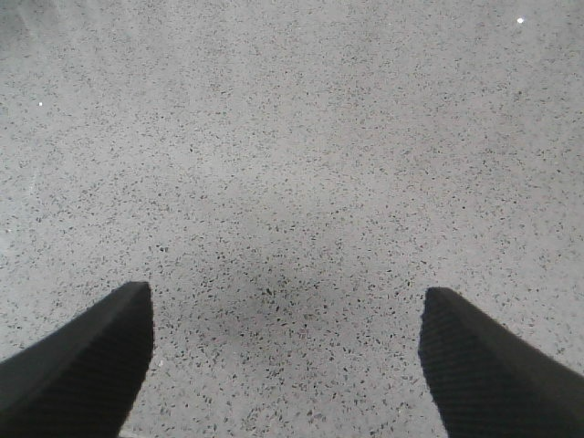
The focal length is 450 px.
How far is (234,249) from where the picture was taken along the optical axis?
12.95 inches

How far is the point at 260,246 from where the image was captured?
1.084 feet

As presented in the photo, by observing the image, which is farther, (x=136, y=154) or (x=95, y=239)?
(x=136, y=154)

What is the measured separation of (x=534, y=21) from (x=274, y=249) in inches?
14.37

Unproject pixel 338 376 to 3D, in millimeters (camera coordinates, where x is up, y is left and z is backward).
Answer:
(-106, -31, -284)

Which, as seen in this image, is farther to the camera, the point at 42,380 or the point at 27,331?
the point at 27,331

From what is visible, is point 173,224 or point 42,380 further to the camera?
point 173,224

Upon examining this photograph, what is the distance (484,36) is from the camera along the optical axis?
0.449m

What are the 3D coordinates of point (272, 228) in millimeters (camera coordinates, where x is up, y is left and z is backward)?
(-15, 13, -338)

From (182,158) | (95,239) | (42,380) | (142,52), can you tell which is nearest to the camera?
(42,380)

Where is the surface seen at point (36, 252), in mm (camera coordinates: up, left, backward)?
(-32, 183, -329)

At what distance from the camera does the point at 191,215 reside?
13.52 inches

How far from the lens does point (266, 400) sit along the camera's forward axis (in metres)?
0.278

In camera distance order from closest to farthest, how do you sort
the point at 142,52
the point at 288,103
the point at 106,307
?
the point at 106,307 → the point at 288,103 → the point at 142,52

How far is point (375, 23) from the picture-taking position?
460 mm

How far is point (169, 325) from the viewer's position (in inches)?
11.84

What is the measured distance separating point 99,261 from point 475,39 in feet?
1.310

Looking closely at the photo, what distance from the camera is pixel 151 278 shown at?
1.041ft

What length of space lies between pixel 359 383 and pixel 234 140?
0.701 ft

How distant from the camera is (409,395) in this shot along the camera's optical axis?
0.916 feet

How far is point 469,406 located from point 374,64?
382 millimetres

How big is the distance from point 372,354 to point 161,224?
0.178 m

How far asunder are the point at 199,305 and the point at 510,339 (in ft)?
0.799
